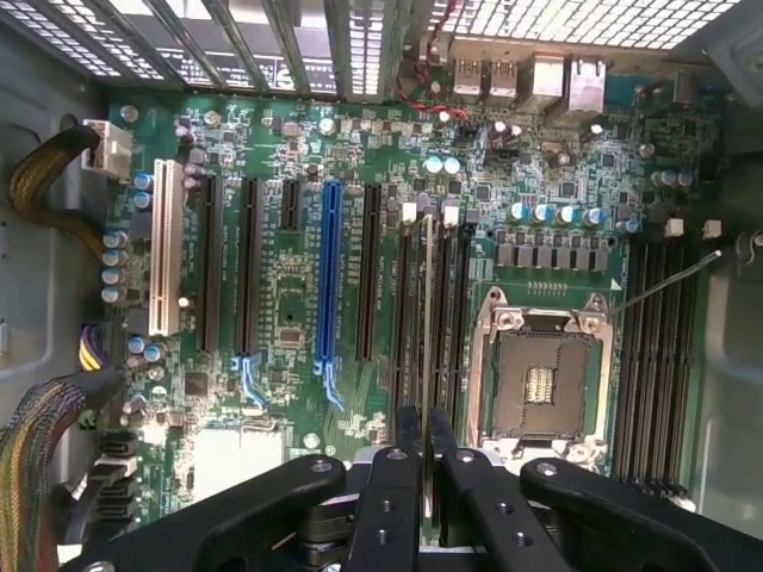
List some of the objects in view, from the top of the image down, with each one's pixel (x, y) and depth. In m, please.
red wire: [422, 75], 0.232 m
multicolored cable bundle: [30, 179], 0.168 m
green motherboard: [343, 266], 0.242 m
multicolored cable bundle: [91, 358], 0.203 m
multicolored cable bundle: [28, 443], 0.160 m

